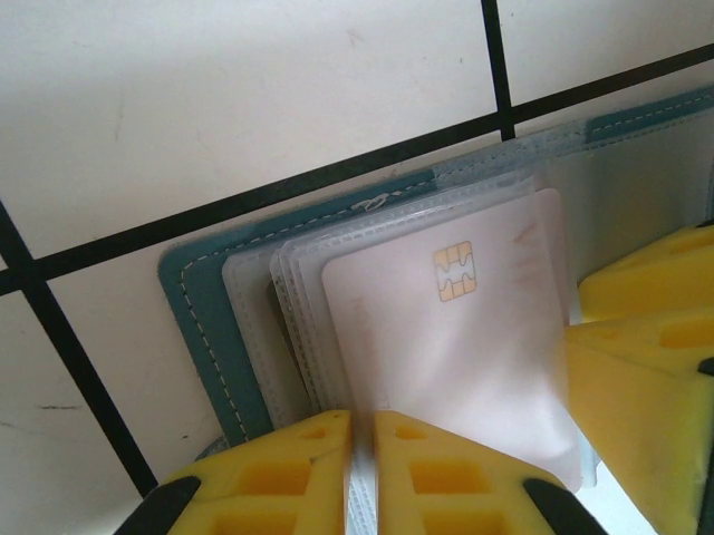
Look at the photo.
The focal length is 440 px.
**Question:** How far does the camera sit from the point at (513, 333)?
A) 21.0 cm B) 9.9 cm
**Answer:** B)

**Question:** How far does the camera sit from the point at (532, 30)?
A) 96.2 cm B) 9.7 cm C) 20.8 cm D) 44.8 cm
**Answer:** B)

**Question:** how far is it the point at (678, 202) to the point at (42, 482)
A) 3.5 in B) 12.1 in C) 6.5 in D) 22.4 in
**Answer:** C)

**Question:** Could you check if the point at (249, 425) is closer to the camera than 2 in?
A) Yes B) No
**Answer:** B)

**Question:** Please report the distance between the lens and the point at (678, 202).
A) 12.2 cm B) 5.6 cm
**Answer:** A)

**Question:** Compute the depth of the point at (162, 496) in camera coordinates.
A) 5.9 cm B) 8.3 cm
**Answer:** A)

